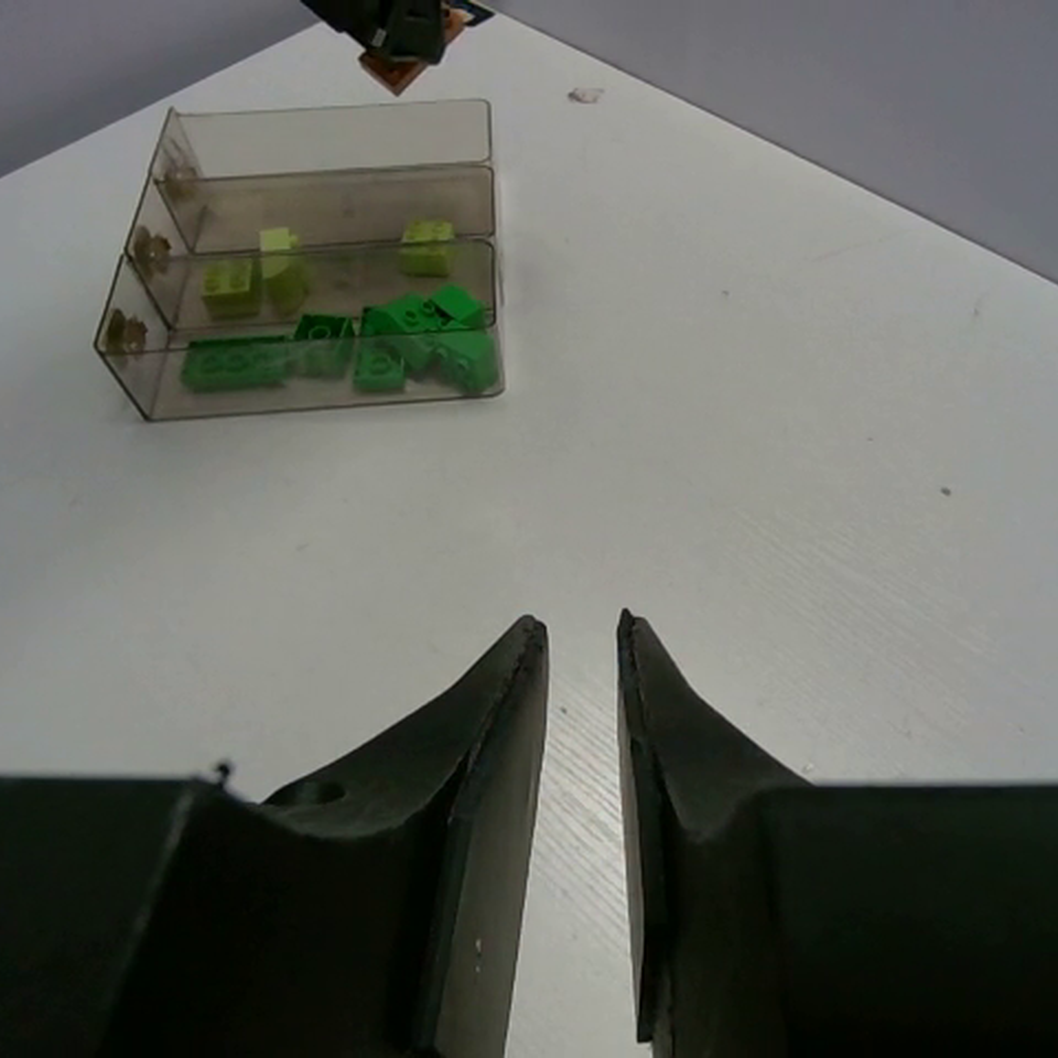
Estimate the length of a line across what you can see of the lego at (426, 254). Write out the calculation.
True span: about 3.9 cm
Endpoints: (426, 221), (426, 276)
Span in pixels = 276 - 221 = 55 px
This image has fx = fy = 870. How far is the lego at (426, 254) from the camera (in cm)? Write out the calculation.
Depth = focal length * true span / span in pixels = 870 * 3.9 / 55 = 61.7 cm
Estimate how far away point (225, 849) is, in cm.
3.7
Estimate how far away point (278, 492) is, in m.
0.508
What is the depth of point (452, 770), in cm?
8.3
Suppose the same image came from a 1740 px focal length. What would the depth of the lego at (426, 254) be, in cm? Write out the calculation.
Depth = focal length * true span / span in pixels = 1740 * 3.9 / 55 = 123.4 cm
